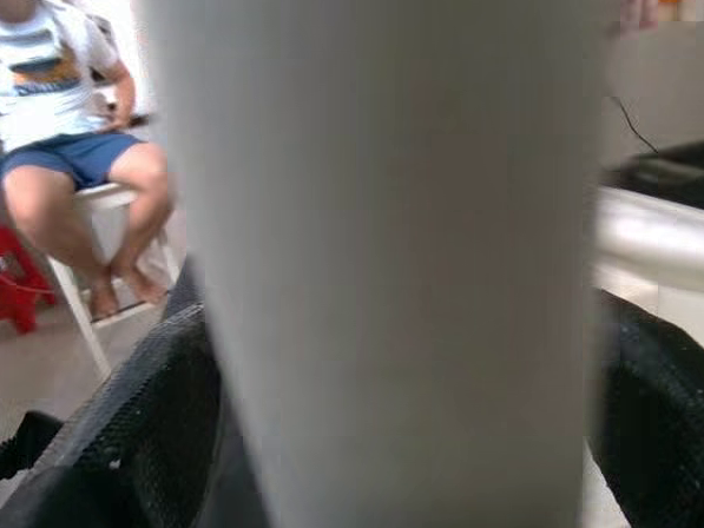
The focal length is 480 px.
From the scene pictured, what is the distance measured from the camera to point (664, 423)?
0.212 feet

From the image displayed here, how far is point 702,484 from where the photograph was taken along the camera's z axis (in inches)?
2.35

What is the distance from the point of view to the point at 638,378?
0.224ft

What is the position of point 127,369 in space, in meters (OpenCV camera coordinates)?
(-0.033, 0.016, 0.071)

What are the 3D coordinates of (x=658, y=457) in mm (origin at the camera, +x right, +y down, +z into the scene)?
(43, 27, 66)

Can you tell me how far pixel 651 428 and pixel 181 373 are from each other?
0.069 m

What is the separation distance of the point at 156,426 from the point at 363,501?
0.030 m

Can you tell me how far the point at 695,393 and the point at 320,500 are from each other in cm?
5.1

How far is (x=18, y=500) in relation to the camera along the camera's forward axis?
0.182ft

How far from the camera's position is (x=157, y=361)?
0.072 meters

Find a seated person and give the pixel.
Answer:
[61, 113]

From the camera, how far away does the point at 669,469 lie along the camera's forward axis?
0.064 meters

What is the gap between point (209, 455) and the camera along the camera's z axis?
77 mm

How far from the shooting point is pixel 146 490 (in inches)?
2.44
